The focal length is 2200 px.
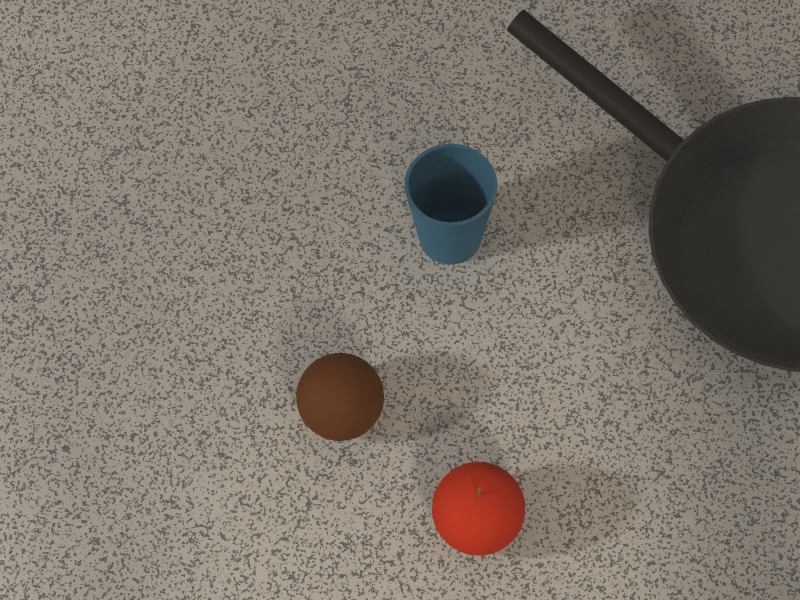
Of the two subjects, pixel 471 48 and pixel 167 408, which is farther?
pixel 471 48

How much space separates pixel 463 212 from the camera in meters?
1.760

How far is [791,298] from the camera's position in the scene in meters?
1.724

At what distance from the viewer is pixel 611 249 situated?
175.0 cm

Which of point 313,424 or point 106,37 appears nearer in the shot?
point 313,424

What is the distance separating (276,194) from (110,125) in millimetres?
153

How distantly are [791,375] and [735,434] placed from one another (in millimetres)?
67

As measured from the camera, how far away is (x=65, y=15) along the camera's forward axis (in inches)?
72.89

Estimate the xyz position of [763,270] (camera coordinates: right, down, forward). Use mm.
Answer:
(287, -23, 1735)

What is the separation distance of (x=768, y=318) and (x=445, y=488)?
0.995 ft

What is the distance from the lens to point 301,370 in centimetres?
171.0

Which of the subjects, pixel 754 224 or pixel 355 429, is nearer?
pixel 355 429

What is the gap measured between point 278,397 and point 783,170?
44.8 cm

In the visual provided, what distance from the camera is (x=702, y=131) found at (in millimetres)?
1744

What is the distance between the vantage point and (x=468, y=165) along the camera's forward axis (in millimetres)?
1705

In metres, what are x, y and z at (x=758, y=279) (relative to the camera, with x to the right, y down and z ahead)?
(0.283, -0.016, 1.732)

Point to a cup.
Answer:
[450, 198]

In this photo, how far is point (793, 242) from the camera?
1.745 metres
